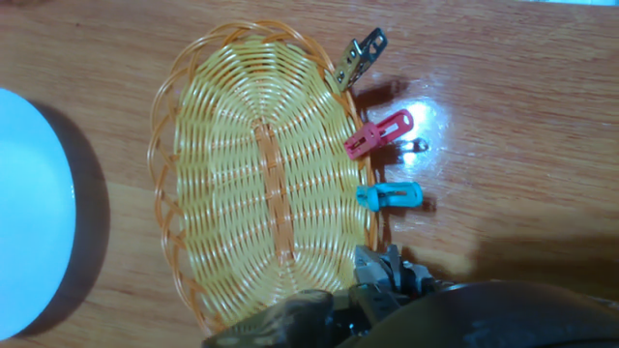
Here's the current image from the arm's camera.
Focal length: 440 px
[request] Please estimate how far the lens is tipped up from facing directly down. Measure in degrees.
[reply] 17°
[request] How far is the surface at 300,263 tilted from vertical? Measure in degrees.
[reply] 87°
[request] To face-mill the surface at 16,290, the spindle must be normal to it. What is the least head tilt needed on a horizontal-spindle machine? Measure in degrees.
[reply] 62°
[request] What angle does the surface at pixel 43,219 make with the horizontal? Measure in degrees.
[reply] 2°
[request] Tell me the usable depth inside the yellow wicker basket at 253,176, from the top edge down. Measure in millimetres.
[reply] 30 mm
